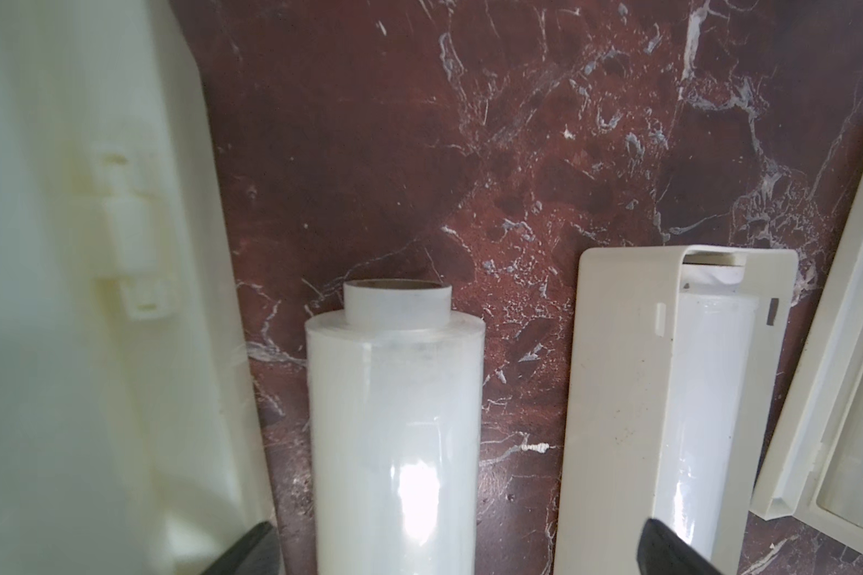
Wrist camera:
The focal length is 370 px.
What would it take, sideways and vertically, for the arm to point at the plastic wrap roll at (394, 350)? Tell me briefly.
Approximately 2 cm to the left and 3 cm up.

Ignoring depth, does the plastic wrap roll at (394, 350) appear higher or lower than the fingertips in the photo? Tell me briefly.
In the photo, the plastic wrap roll at (394, 350) appears higher than the fingertips.

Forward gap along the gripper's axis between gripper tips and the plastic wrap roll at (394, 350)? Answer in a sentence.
I'd say 4 cm.

